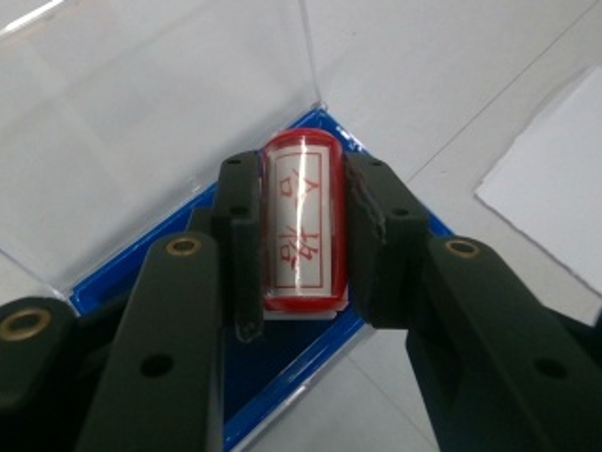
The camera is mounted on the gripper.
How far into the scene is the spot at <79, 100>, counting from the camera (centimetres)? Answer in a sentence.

The spot at <79, 100> is at a depth of 19.6 centimetres.

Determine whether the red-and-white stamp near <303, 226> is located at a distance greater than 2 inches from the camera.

yes

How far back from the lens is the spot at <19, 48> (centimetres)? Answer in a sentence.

Along the camera's viewing axis, the spot at <19, 48> is 20.3 centimetres out.

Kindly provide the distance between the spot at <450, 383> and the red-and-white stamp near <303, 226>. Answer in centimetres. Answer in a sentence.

The direct distance between the spot at <450, 383> and the red-and-white stamp near <303, 226> works out to 4.8 centimetres.

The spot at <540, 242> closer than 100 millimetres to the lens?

no

